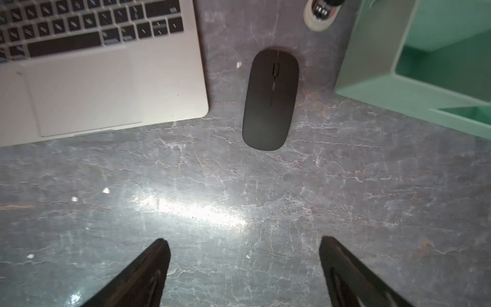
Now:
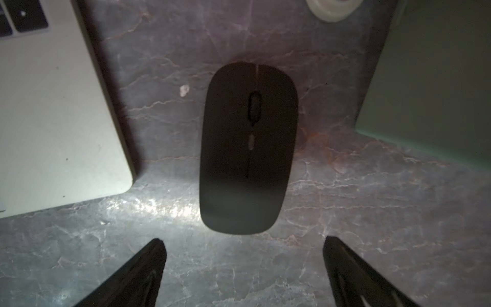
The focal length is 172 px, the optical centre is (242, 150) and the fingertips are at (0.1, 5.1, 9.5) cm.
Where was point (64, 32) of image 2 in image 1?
[189, 33]
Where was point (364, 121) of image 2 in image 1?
[339, 84]
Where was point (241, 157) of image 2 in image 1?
[267, 94]
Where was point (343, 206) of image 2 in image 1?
[329, 142]
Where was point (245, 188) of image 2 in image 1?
[269, 113]
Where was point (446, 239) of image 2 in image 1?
[405, 175]
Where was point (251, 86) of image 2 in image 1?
[274, 60]
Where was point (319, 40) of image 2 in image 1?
[311, 41]
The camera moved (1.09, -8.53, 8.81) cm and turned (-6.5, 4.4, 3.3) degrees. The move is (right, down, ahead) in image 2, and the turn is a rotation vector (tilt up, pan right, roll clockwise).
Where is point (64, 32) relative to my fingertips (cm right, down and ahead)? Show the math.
Same point in image 1: (189, 33)
Lens distortion: small
Corrected for the turn = (189, 33) rotated by (6.5, -4.4, -3.3) degrees = (160, 2)
Shift in x = 160 - 64 = 96 px
Pixels from centre = 160 - 242 = -82 px
Depth = (focal length × move right - pixels from centre × move ahead) / shift = (172 × 1.09 - (-82) × 8.81) / 96 = (187.48 - (-722.42)) / 96 = 909.9 / 96 = 9.5 cm
Right of the camera ≈ -9.9 cm
Down from the camera ≈ -6.1 cm
From the fingertips = (right, down, depth) - fingertips = (-9.9, -6.1, 9.5) - (0.1, 5.1, 9.5) = (-10.0, -11.2, 0.0) cm
Would the fingertips close on that exact spot? no
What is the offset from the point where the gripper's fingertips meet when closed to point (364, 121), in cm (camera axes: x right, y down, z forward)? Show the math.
Same point in image 1: (339, 84)
Lens distortion: small, but non-square pixels can throw off triangulation
Depth ≈ 11.8 cm
Right of the camera ≈ 8.4 cm
Down from the camera ≈ -1.8 cm
From the fingertips = (right, down, depth) - fingertips = (8.4, -1.8, 11.8) - (0.1, 5.1, 9.5) = (8.3, -6.9, 2.3) cm
Would the fingertips close on that exact spot? no
